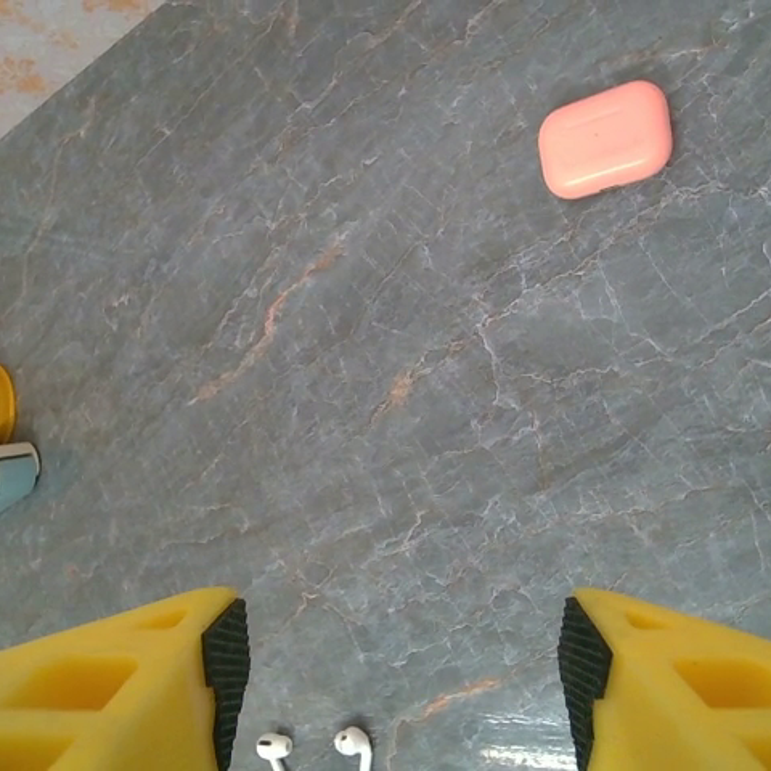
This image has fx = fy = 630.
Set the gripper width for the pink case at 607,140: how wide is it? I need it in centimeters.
5.9
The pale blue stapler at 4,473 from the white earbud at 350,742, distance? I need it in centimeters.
39.3
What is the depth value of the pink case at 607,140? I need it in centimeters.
28.7
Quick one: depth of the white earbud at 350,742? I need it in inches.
14.6
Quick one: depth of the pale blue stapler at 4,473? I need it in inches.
21.7
